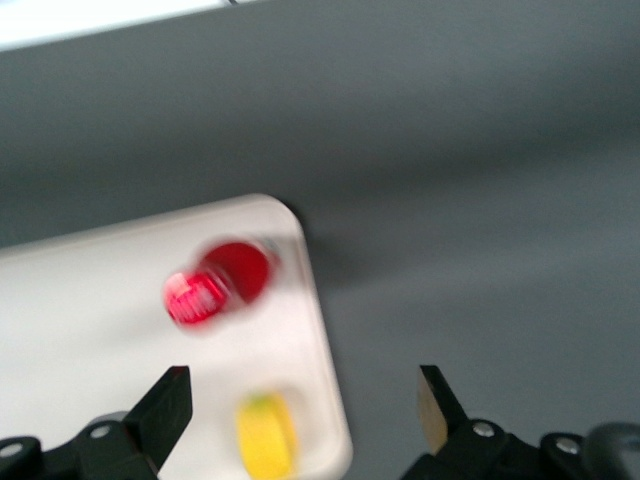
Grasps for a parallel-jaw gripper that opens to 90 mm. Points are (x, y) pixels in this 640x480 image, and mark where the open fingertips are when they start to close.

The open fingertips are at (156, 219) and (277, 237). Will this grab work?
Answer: No

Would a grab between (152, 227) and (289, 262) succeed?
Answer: No

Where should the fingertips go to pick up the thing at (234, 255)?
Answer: [[212, 342], [222, 234]]

